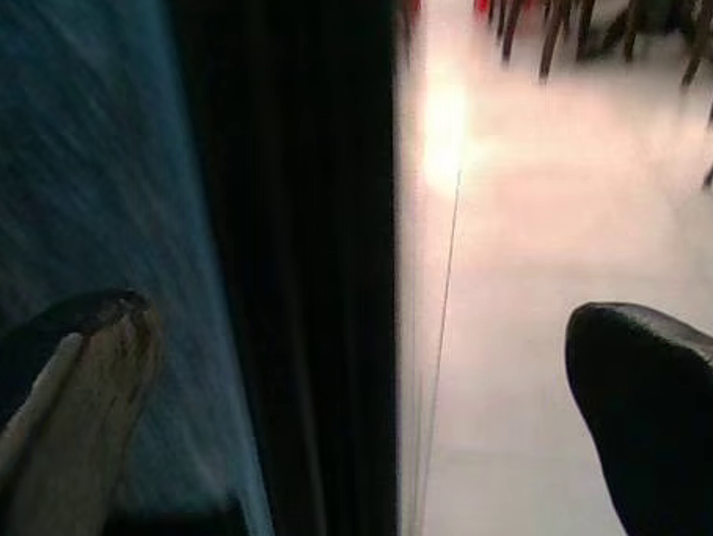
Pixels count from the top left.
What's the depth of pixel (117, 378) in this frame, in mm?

about 80 mm

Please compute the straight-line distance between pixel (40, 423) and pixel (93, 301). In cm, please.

about 3.2 cm

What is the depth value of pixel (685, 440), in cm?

about 7.4 cm

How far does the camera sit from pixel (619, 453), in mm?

about 88 mm

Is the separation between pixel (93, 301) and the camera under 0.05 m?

no

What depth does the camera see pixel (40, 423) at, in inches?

about 2.4 in

